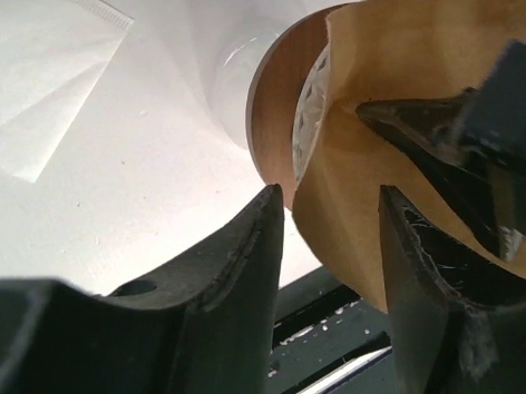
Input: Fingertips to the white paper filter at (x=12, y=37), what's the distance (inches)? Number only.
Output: 9.4
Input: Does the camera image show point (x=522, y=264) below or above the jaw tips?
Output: below
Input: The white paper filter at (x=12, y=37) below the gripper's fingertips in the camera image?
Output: no
